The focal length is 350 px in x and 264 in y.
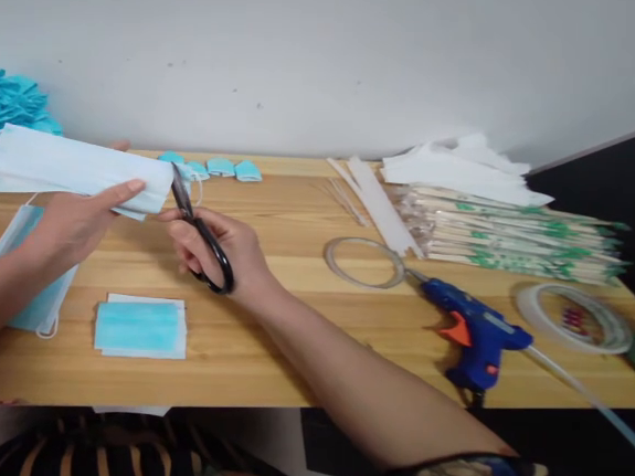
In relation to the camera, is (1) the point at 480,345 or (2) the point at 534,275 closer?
(1) the point at 480,345

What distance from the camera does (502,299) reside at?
53.2cm

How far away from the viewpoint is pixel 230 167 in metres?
0.474

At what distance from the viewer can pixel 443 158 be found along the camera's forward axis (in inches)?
24.28

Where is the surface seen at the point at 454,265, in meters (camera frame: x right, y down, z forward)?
(0.137, 0.041, 0.528)

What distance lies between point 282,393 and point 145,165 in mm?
288

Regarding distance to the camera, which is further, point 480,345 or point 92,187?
point 480,345

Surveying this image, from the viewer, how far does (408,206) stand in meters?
0.552

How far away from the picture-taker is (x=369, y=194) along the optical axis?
552 mm

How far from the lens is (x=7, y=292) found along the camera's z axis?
0.192 m

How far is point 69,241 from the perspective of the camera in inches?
8.88

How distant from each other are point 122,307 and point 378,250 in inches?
12.27

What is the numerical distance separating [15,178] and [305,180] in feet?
1.245

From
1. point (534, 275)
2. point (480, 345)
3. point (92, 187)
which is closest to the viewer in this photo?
point (92, 187)

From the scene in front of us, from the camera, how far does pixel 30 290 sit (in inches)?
8.44

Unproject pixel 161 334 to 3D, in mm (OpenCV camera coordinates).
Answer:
(-125, 117, 295)

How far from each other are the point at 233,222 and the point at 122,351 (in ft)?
0.591

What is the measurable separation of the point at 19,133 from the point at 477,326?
1.627ft

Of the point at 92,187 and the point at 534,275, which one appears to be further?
the point at 534,275

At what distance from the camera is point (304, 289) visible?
40.7 cm

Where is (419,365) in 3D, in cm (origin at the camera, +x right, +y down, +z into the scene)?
(8.1, 15.6, 41.9)

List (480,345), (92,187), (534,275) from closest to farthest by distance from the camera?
(92,187)
(480,345)
(534,275)

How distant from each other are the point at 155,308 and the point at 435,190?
42.1 cm
